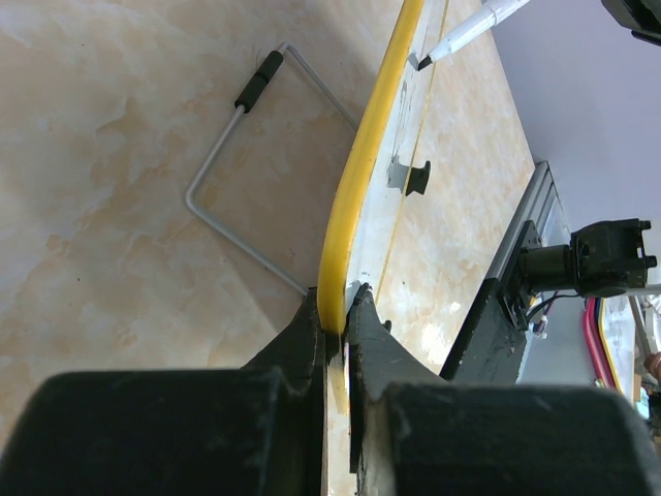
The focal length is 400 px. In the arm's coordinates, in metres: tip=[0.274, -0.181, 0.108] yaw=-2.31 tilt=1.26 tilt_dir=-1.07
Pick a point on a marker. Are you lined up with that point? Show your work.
Marker: at (478, 23)
Where the gripper would land if lowered straight down: (210, 316)
Error right in the image ≈ 0.034 m
Error up in the image ≈ 0.114 m
Image right, in the arm's axes = (cos(yaw), sin(yaw)) = (cos(-2.31), sin(-2.31)) = (-0.674, -0.739)
Image up, in the arm's axes = (-sin(yaw), cos(yaw)) = (0.739, -0.674)
Move = error right × image right + error up × image up = 0.034 × (-0.674, -0.739) + 0.114 × (0.739, -0.674) = (0.061, -0.102) m
Target = tip + move = (0.274, -0.181) + (0.061, -0.102) = (0.335, -0.283) m
Length of the move = √(0.061² + (-0.102)²) = 0.119 m
Lined up (within 0.02 m)? 0.119 ≥ 0.02, so no
